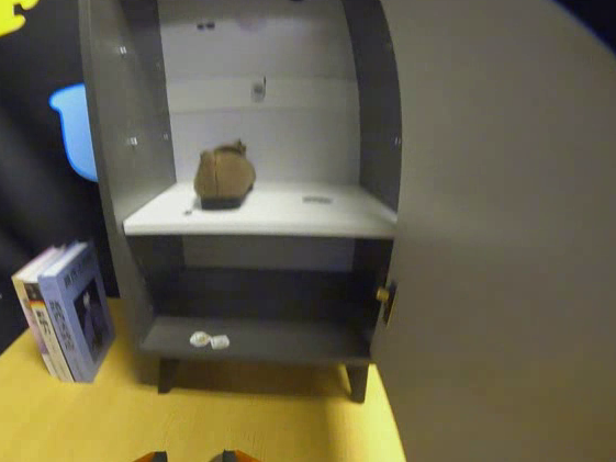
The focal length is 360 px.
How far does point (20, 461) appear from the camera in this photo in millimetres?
294

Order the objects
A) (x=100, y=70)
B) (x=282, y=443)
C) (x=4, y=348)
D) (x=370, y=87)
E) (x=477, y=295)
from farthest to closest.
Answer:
1. (x=4, y=348)
2. (x=370, y=87)
3. (x=282, y=443)
4. (x=100, y=70)
5. (x=477, y=295)

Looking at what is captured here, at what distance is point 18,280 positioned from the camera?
0.42 meters

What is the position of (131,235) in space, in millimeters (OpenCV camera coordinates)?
(-229, 0, 433)

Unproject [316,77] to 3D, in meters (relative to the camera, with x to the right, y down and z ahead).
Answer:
(0.040, -0.331, 0.624)

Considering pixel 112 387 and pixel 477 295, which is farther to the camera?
pixel 112 387

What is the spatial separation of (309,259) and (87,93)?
0.54 metres

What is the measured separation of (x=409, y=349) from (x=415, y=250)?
0.388ft

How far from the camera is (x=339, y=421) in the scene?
480 mm

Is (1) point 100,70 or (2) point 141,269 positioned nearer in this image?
(1) point 100,70

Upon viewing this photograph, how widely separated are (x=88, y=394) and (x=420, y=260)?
1.890ft

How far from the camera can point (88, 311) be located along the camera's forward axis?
0.53 meters

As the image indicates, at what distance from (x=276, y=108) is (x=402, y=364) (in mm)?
527

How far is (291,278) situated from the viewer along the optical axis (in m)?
0.69

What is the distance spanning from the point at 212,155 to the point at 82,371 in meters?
0.49

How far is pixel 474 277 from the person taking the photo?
0.26m

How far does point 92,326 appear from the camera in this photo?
54.1 centimetres

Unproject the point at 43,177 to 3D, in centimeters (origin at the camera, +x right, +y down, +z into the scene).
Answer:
(-63.4, -19.4, 72.2)

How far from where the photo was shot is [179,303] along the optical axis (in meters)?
0.58

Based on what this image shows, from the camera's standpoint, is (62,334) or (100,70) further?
(62,334)

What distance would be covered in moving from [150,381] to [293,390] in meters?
0.25

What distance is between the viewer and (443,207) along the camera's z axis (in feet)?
1.05

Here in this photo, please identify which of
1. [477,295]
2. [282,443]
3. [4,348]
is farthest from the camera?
[4,348]
